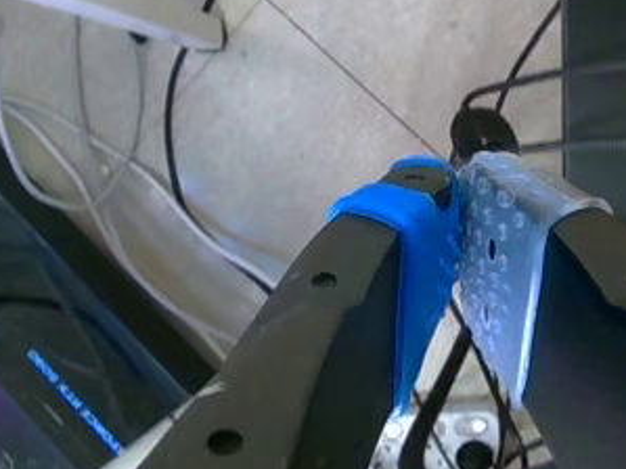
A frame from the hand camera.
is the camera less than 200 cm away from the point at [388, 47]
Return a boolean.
True
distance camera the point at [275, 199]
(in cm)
Approx. 87.0 cm.
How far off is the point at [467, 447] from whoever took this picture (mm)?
Approx. 815 mm.
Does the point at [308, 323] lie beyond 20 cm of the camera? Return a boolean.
False
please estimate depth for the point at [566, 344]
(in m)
Approx. 0.097 m.
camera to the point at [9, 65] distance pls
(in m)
Approx. 0.917 m.
